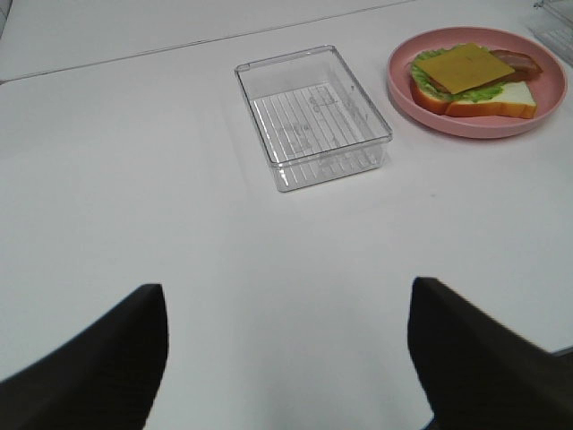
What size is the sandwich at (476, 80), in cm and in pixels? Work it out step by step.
Physical size ≈ 13.4 cm
Opposite edges: (412, 78), (527, 82)
Apparent size = √((527 - 412)² + (82 - 78)²) = 115 px
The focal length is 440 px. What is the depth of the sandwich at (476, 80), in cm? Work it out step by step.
Depth = focal length × physical size / apparent size = 440 × 13.4 / 115 = 51.3 cm
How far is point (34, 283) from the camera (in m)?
0.42
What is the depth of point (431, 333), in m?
0.11
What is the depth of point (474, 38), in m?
0.61
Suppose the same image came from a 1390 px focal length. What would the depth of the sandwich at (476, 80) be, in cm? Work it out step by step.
Depth = focal length × physical size / apparent size = 1390 × 13.4 / 115 = 162.0 cm
